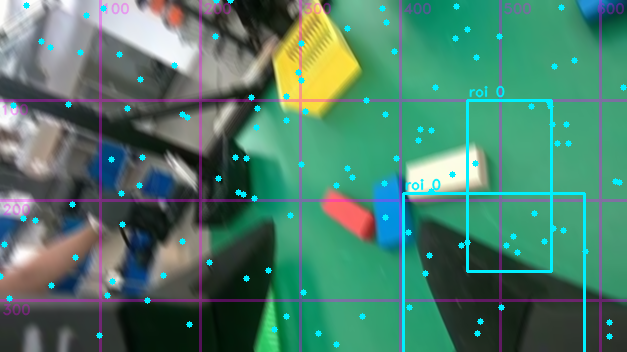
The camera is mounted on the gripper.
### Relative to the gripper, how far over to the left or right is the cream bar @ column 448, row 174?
0.091 metres right

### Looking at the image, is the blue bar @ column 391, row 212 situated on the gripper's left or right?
right

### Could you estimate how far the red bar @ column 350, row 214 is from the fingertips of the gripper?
0.208 metres

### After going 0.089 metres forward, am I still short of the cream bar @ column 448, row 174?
yes

